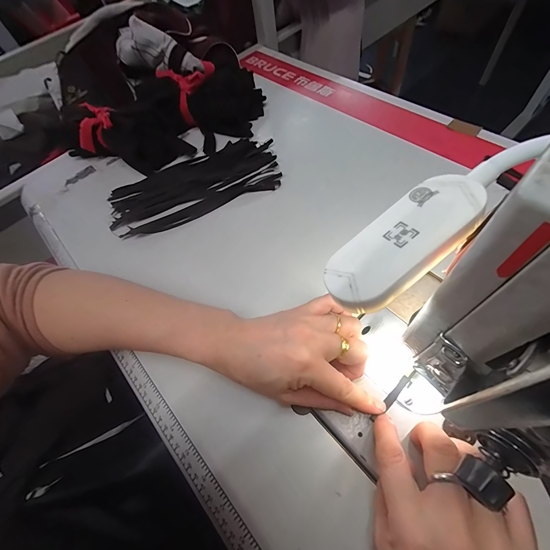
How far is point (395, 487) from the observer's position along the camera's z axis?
17.6cm

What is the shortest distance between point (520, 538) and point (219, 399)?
21.3 centimetres

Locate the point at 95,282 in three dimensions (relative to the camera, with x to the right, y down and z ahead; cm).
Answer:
(-15.7, 0.6, 25.1)

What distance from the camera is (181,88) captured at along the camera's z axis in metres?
0.422

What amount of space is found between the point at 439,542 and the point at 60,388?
0.638 metres

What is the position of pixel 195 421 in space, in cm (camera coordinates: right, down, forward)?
(-7.0, 13.0, 25.5)

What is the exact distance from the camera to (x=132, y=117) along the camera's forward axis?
0.399 m

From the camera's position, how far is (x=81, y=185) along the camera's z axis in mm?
436

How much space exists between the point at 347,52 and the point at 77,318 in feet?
2.581

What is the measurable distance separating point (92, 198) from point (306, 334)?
38.0cm

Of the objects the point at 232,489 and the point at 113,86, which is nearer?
the point at 232,489

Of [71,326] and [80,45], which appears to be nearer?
[71,326]

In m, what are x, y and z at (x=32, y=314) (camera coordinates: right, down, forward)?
(-0.193, 0.031, 0.228)

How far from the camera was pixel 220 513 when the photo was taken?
22.6 cm

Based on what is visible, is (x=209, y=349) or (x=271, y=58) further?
(x=271, y=58)

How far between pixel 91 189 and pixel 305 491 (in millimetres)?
464

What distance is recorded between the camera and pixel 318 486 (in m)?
0.219

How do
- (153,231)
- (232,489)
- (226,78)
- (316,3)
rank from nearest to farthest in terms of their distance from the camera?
(232,489)
(153,231)
(226,78)
(316,3)

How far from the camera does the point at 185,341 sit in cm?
23.4

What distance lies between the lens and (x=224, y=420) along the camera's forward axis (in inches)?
9.84

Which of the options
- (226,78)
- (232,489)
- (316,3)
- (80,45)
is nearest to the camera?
(232,489)

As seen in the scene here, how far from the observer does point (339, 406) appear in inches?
9.12

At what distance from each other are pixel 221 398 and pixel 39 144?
2.323 ft
